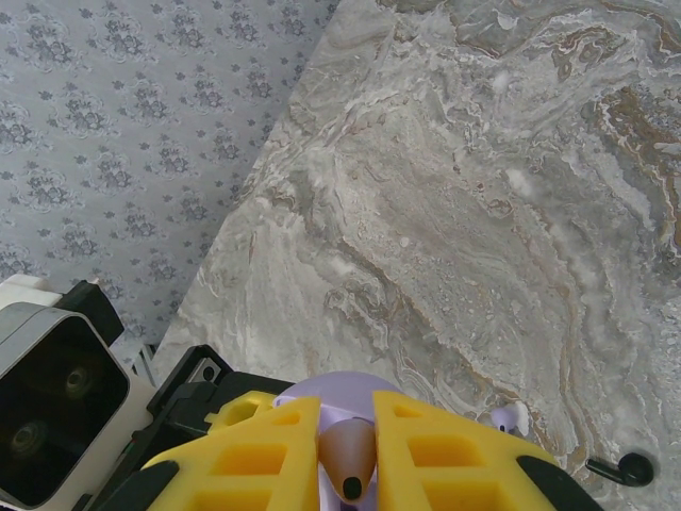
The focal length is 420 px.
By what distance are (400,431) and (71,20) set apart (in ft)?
2.14

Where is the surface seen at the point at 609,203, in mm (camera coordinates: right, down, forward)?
(185, -36, 285)

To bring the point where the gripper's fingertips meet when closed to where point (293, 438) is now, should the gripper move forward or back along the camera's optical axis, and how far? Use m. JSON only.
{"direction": "back", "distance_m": 0.023}

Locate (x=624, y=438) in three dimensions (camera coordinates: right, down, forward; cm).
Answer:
(16.3, 10.5, 23.8)

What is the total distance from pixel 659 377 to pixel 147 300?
69.2cm

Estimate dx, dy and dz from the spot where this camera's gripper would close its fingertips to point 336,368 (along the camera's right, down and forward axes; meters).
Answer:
(-0.006, 0.075, 0.312)

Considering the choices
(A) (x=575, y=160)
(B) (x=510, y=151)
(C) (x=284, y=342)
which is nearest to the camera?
(A) (x=575, y=160)

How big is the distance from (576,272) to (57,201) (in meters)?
0.64

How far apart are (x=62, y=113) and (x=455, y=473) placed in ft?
2.16

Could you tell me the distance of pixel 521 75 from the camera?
0.37m

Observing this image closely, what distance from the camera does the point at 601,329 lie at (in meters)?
0.26

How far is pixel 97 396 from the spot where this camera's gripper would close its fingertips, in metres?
0.09

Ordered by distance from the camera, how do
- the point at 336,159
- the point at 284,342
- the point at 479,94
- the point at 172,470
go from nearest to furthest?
the point at 172,470
the point at 479,94
the point at 284,342
the point at 336,159

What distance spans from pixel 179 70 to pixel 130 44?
0.07 meters

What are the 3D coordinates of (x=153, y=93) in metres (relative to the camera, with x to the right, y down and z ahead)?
(-0.273, -0.236, 0.598)

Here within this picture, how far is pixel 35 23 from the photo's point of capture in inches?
19.66

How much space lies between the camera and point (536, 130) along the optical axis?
0.34 metres

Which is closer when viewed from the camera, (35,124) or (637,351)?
(637,351)

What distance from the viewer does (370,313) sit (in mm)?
398

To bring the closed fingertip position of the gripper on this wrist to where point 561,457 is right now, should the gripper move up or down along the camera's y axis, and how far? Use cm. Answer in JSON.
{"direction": "down", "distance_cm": 9.0}

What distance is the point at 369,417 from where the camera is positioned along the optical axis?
95 millimetres

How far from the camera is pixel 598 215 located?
0.942 feet

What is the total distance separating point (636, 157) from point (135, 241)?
650mm

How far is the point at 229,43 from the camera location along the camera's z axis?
63.2cm

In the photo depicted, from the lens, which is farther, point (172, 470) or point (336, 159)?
point (336, 159)

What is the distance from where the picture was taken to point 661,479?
222mm
